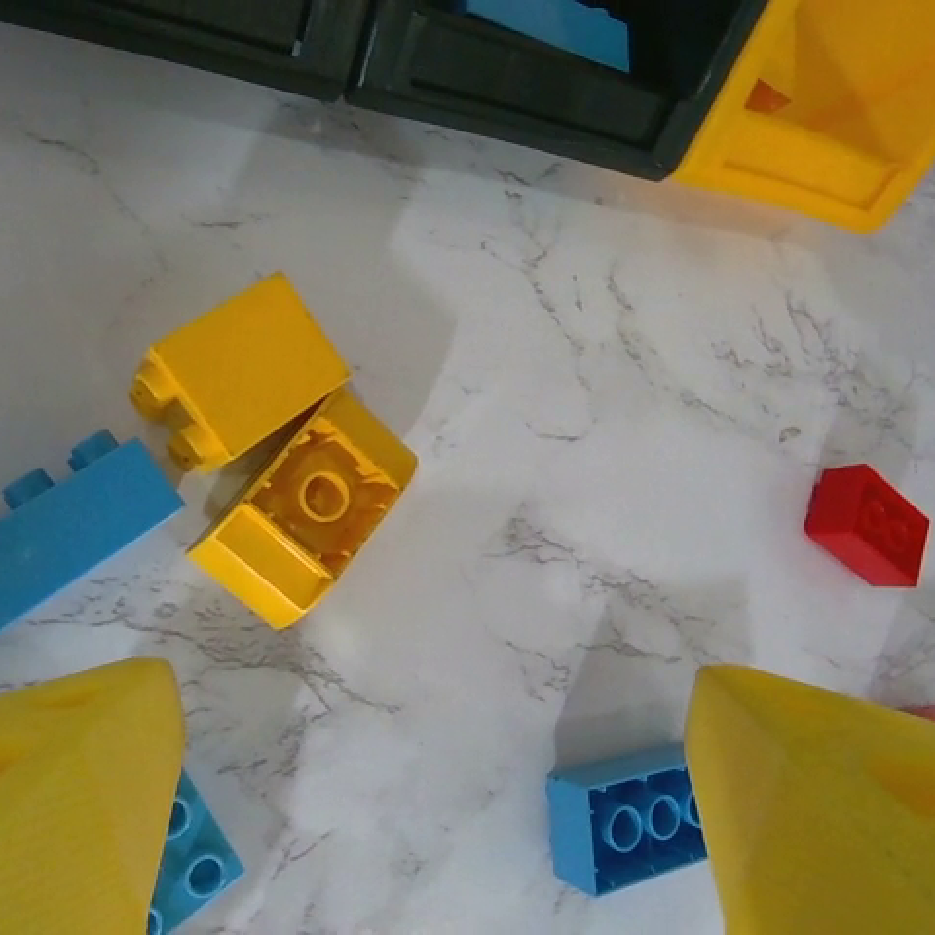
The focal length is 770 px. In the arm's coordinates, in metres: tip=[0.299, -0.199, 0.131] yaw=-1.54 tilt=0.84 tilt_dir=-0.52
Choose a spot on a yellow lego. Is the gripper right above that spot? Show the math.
Yellow lego: pixel (250, 365)
Spot straight below the gripper: (206, 643)
Gap right in the image ~ -0.001 m
Gap up in the image ~ 0.066 m
Image right, in the arm's axes = (cos(yaw), sin(yaw)) = (cos(-1.54), sin(-1.54)) = (0.031, -1.000)
Image up, in the arm's axes = (-sin(yaw), cos(yaw)) = (1.000, 0.031)
Move = gap right * image right + gap up * image up = -0.001 * (0.031, -1.000) + 0.066 * (1.000, 0.031) = (0.066, 0.003) m
Target = tip + move = (0.299, -0.199) + (0.066, 0.003) = (0.365, -0.196) m
Length of the move = sqrt(0.066**2 + 0.003**2) = 0.066 m
Lined up (within 0.02 m)? 0.066 >= 0.02, so no
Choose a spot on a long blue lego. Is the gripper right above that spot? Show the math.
Long blue lego: pixel (199, 867)
Spot straight below the gripper: (206, 643)
Gap right in the image ~ -0.003 m
Gap up in the image ~ -0.049 m
Image right, in the arm's axes = (cos(yaw), sin(yaw)) = (cos(-1.54), sin(-1.54)) = (0.031, -1.000)
Image up, in the arm's axes = (-sin(yaw), cos(yaw)) = (1.000, 0.031)
Move = gap right * image right + gap up * image up = -0.003 * (0.031, -1.000) + (-0.049) * (1.000, 0.031) = (-0.049, 0.001) m
Target = tip + move = (0.299, -0.199) + (-0.049, 0.001) = (0.250, -0.198) m
Length of the move = sqrt((-0.049)**2 + 0.001**2) = 0.049 m
Lined up (within 0.02 m)? 0.049 >= 0.02, so no
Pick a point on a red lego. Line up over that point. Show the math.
Red lego: pixel (865, 524)
Spot straight below the gripper: (206, 643)
Gap right in the image ~ 0.248 m
Gap up in the image ~ 0.042 m
Image right, in the arm's axes = (cos(yaw), sin(yaw)) = (cos(-1.54), sin(-1.54)) = (0.031, -1.000)
Image up, in the arm's axes = (-sin(yaw), cos(yaw)) = (1.000, 0.031)
Move = gap right * image right + gap up * image up = 0.248 * (0.031, -1.000) + 0.042 * (1.000, 0.031) = (0.050, -0.247) m
Target = tip + move = (0.299, -0.199) + (0.050, -0.247) = (0.349, -0.446) m
Length of the move = sqrt(0.050**2 + (-0.247)**2) = 0.252 m
Lined up to begin with (within 0.02 m)? 0.252 >= 0.02, so no
